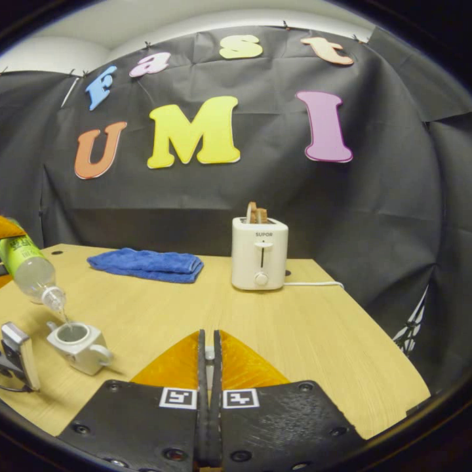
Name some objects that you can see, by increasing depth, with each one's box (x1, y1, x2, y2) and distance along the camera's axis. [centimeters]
- white mug: [47, 322, 113, 375]; 17.1 cm
- white toaster: [231, 217, 288, 290]; 44.3 cm
- purple letter: [296, 91, 353, 163]; 50.7 cm
- blue towel: [87, 248, 204, 283]; 56.0 cm
- yellow letter: [148, 96, 240, 168]; 63.2 cm
- orange letter: [74, 122, 127, 180]; 81.7 cm

